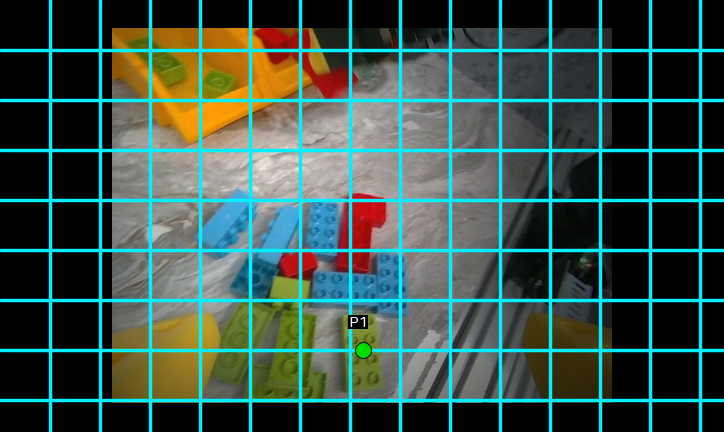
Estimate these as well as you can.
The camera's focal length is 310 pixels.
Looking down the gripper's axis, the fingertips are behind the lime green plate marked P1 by 12cm.
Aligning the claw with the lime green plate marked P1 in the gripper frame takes 0cm to the left and 15cm down.
